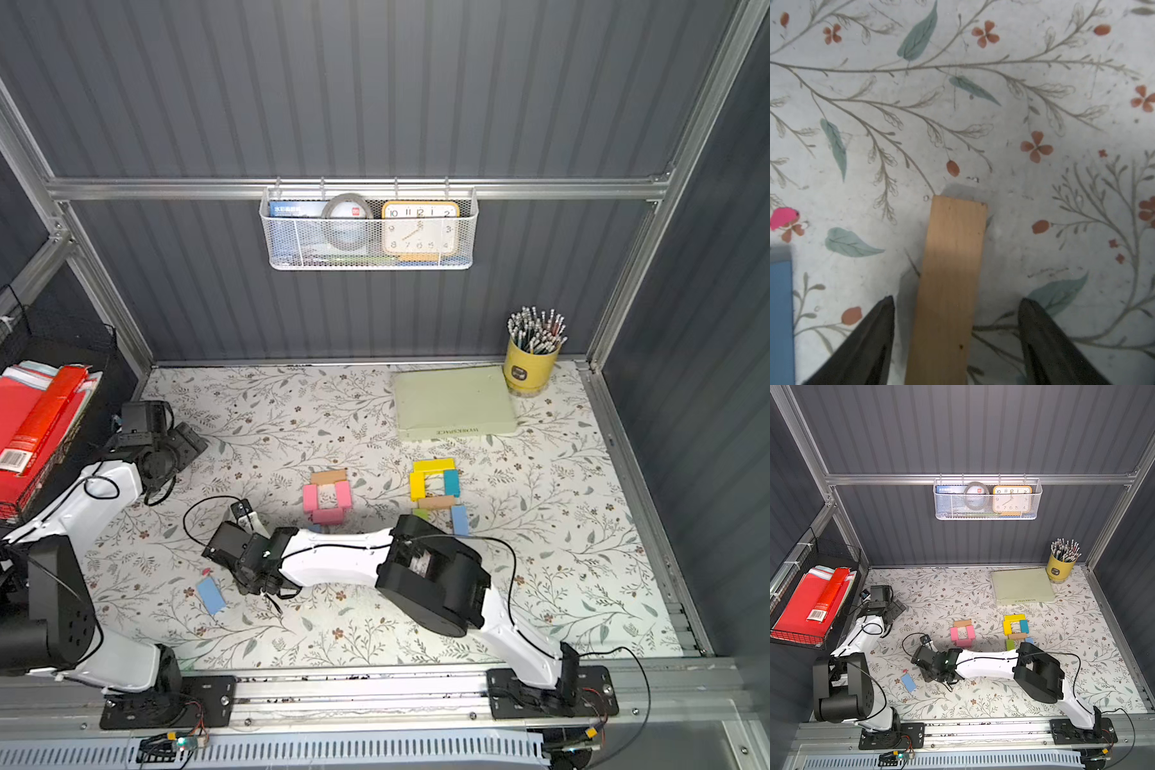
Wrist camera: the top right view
The distance separating the plain tan wooden brick @ (950, 260) from the fingertips is 2.5 centimetres.
